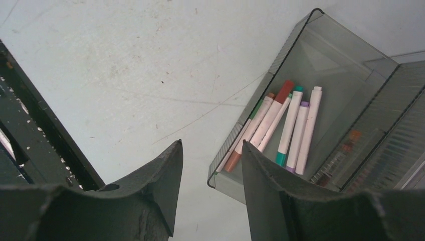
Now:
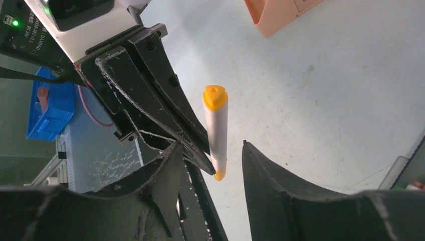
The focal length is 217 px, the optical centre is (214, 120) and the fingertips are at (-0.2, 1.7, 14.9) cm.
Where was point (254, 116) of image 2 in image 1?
[119, 20]
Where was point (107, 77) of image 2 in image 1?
out of view
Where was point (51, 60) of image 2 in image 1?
out of view
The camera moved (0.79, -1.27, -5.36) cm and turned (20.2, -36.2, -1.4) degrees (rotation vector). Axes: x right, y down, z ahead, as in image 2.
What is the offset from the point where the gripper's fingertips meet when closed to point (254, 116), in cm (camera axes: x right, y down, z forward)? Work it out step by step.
In image 1: (119, 20)
Lens distortion: small, but the point shifts too little to triangulate reliably
Depth by eye ≈ 38.2 cm
Right of the camera = (x - centre x) * depth / focal length = (254 - 214) * 38.2 / 217 = 7.0 cm
Down from the camera = (y - centre y) * depth / focal length = (116 - 120) * 38.2 / 217 = -0.7 cm
From the fingertips = (right, down, depth) - fingertips = (7.0, -0.7, 38.2) - (-0.2, 1.7, 14.9) = (7.2, -2.4, 23.3) cm
Is that point where the fingertips would close? no
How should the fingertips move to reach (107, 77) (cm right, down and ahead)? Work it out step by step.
In image 1: out of view, so can't triangulate
Depth by eye ≈ 15.4 cm
Right of the camera = (x - centre x) * depth / focal length = (107 - 214) * 15.4 / 217 = -7.6 cm
Down from the camera = (y - centre y) * depth / focal length = (77 - 120) * 15.4 / 217 = -3.1 cm
From the fingertips = (right, down, depth) - fingertips = (-7.6, -3.1, 15.4) - (-0.2, 1.7, 14.9) = (-7.4, -4.8, 0.5) cm
Is that point where the fingertips would close? no
